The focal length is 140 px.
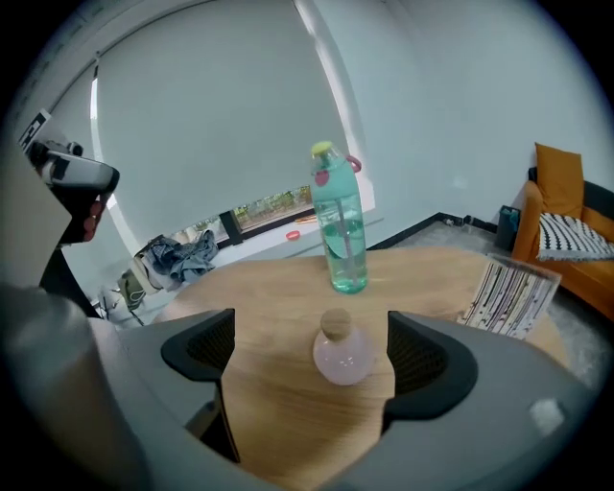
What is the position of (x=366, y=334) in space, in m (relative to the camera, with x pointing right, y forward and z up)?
(0.089, 0.194, -0.143)

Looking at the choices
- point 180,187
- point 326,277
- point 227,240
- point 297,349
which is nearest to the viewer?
point 297,349

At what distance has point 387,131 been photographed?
2.405ft

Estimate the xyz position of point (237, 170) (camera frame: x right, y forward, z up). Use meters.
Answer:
(-0.413, 0.742, 0.419)

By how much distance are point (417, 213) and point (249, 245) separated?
137.4 centimetres

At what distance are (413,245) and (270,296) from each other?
1231 millimetres

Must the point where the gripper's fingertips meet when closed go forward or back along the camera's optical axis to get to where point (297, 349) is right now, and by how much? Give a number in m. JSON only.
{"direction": "forward", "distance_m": 0.092}

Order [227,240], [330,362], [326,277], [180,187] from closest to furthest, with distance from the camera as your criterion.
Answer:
[330,362] < [326,277] < [180,187] < [227,240]

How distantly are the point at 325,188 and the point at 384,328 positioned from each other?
22.8 centimetres

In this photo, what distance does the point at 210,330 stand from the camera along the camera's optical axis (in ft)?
0.22

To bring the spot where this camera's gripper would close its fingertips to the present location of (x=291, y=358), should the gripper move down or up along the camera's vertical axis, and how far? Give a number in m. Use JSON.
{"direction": "down", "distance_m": 0.126}

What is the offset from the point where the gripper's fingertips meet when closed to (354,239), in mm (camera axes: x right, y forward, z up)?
(79, 113, 58)

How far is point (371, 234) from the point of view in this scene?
3.226 ft

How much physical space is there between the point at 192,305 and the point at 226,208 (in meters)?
0.62

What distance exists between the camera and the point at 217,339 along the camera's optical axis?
7.2 cm

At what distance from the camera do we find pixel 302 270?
0.39 meters

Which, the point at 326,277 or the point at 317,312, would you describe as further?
the point at 326,277

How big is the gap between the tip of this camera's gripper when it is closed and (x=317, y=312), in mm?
172

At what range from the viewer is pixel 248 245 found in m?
0.87

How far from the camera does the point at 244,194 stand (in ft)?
2.64

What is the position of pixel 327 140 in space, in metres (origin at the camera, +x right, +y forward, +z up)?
(0.119, 0.793, 0.637)

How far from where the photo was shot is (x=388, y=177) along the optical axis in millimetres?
854

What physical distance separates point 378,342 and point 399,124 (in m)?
1.23

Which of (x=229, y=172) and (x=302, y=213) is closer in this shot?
(x=229, y=172)

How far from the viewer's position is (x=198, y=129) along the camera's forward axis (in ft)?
1.91

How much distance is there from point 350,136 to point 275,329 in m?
1.07

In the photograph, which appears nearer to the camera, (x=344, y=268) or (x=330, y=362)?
(x=330, y=362)
